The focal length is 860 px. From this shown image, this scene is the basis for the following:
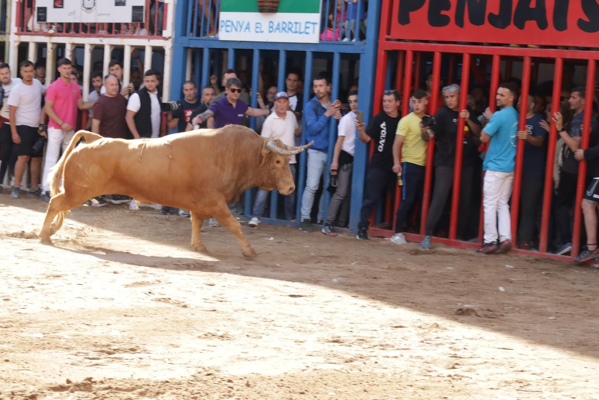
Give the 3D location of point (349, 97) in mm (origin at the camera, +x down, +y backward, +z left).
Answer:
(-1408, -11738, -686)

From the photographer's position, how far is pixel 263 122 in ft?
40.7

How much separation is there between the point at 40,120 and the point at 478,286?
8007 mm

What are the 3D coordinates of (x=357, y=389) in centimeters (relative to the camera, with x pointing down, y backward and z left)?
(115, -522, -35)

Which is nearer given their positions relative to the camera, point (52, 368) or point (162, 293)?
point (52, 368)

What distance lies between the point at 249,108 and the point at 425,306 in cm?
532

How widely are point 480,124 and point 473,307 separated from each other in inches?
155

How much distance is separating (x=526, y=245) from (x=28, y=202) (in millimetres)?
7431

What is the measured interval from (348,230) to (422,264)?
220cm

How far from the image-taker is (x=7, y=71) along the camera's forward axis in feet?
45.3

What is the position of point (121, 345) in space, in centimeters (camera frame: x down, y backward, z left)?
(99, -585, 122)

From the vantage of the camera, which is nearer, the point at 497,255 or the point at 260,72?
the point at 497,255

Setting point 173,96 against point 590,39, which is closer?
point 590,39

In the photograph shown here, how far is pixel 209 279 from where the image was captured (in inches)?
323

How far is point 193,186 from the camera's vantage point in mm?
9450

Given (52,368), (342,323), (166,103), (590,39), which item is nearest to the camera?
(52,368)

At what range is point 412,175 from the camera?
1109 cm

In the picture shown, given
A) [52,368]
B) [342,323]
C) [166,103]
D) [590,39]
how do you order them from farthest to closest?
1. [166,103]
2. [590,39]
3. [342,323]
4. [52,368]

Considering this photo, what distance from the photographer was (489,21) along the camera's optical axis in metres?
10.7

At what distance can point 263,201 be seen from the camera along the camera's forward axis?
1222cm

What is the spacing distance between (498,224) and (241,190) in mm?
3258

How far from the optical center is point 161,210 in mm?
12835

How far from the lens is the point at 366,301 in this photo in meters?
7.67
